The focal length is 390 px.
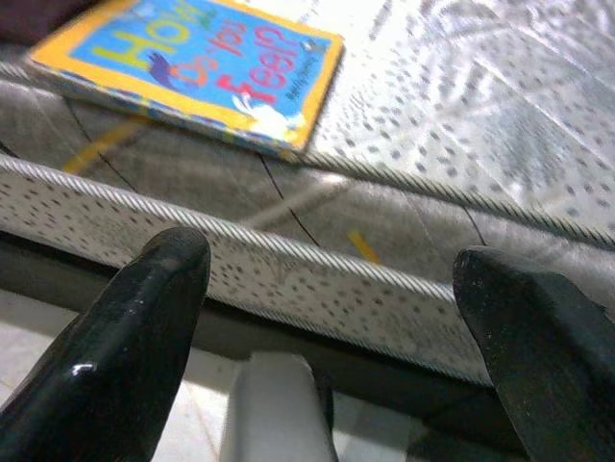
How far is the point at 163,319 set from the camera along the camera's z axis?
0.07 m

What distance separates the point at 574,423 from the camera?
5.9cm

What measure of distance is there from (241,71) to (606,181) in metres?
0.28

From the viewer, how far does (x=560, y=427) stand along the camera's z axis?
0.06 meters

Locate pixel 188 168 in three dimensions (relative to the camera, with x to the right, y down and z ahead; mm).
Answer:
(-84, -43, 272)

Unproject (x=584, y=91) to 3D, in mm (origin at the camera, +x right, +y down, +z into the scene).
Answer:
(251, -125, 348)

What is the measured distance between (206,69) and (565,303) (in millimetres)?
273

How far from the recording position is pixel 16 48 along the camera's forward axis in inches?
10.95

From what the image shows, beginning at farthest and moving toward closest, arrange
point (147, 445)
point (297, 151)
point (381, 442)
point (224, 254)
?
point (381, 442)
point (224, 254)
point (297, 151)
point (147, 445)

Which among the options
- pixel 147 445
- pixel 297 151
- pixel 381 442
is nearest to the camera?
pixel 147 445

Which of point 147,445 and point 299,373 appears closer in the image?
point 147,445

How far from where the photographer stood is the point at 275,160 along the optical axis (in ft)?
0.84

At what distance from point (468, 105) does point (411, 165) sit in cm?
9.5

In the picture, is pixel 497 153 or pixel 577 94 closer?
pixel 497 153

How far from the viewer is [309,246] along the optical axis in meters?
0.28

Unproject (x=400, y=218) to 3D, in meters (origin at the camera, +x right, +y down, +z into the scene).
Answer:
(0.062, -0.007, 0.260)

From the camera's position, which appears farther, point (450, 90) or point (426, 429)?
point (426, 429)

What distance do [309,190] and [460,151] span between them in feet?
0.38

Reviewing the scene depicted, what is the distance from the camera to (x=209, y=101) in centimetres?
25.9

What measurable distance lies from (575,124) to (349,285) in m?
0.23

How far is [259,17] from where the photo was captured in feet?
1.10

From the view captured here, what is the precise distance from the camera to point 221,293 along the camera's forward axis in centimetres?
38.3

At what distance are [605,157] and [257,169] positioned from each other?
0.871ft
